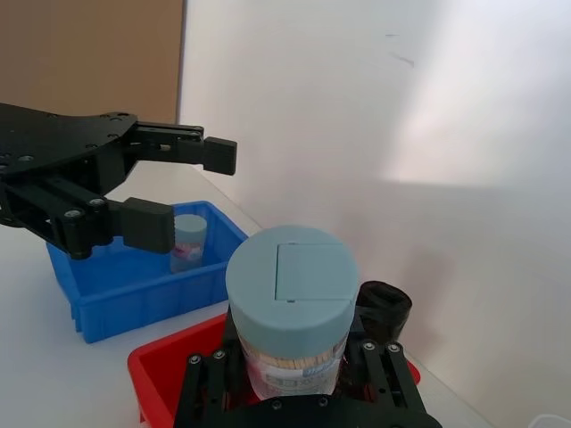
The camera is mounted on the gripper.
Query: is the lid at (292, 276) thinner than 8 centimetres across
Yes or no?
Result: Yes.
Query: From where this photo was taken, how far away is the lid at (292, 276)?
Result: Approximately 0.124 metres.
